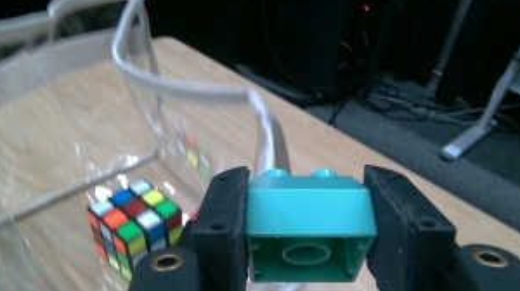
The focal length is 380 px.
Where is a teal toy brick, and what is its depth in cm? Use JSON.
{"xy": [309, 222], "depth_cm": 9.0}
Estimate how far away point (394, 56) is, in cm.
219.1
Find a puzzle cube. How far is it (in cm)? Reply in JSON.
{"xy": [136, 217], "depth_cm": 30.9}
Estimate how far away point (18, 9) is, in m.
1.06
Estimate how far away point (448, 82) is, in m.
2.01
